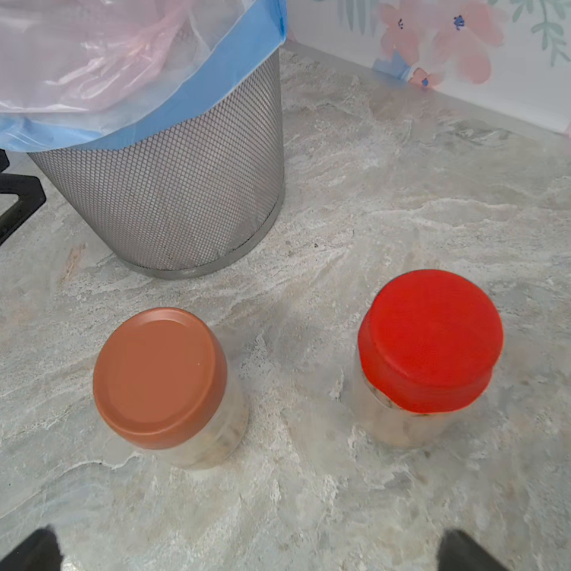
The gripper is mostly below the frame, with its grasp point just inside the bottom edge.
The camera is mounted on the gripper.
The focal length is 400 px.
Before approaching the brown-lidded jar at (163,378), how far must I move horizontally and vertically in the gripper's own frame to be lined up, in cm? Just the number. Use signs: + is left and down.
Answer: +5.7, +5.0
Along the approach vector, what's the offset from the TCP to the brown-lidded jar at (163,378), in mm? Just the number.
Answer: 141
